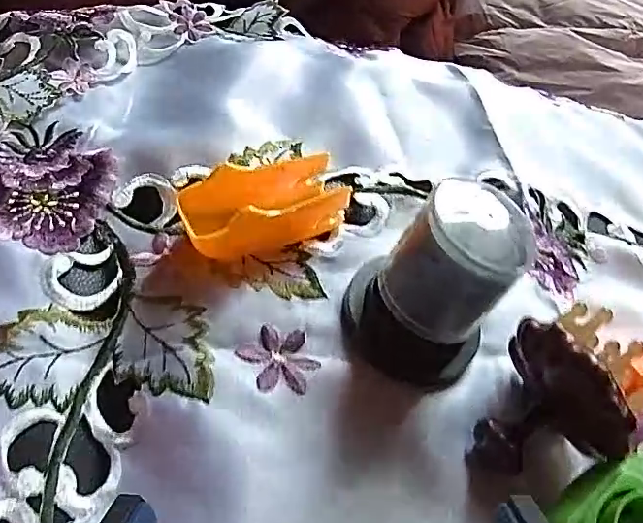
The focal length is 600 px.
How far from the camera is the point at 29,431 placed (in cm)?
17.2

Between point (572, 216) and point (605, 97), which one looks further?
point (605, 97)

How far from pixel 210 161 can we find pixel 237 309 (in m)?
0.080

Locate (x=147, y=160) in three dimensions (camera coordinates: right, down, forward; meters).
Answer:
(-0.076, -0.046, 0.254)

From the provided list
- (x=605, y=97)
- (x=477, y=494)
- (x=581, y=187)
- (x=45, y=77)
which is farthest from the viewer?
(x=605, y=97)

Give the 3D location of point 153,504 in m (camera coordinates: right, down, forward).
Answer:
(-0.053, 0.075, 0.171)

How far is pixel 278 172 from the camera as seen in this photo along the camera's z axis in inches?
9.03

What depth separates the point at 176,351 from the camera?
201 millimetres

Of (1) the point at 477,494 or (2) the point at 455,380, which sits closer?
(1) the point at 477,494

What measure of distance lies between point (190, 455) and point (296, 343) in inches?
2.25

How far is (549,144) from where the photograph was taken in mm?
354

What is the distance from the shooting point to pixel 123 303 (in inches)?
8.47

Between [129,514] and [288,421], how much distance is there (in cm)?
9.7

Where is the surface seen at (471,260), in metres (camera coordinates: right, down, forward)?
(0.048, -0.001, 0.186)

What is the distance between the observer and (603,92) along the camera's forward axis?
0.494m

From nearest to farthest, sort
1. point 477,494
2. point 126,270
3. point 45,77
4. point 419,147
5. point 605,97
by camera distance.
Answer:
point 477,494, point 126,270, point 45,77, point 419,147, point 605,97

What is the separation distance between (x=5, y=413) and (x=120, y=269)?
7.3 cm

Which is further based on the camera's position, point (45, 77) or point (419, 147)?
point (419, 147)

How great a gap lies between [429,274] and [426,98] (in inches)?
7.02

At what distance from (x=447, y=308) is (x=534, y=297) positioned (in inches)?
3.50

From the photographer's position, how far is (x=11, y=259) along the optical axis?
0.206 m

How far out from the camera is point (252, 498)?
0.177 meters

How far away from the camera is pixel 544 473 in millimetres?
212
